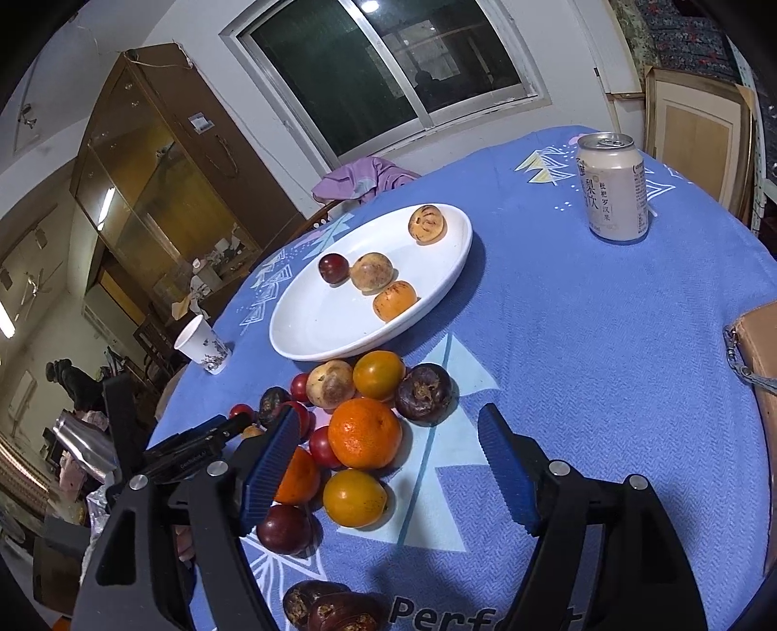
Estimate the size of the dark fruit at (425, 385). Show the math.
Real span ≈ 3.9 cm
Opposite edges: (417, 421), (431, 364)
Span in the image = √((431 − 417)² + (421 − 364)²) = 59 px
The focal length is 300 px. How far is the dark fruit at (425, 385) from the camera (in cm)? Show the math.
Distance = focal length × real span / span in the image = 300 × 3.9 / 59 = 19.8 cm
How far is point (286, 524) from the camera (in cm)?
15.4
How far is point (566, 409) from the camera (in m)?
0.150
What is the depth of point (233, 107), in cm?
105.7
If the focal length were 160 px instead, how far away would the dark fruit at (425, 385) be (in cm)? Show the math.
Distance = focal length × real span / span in the image = 160 × 3.9 / 59 = 10.6 cm
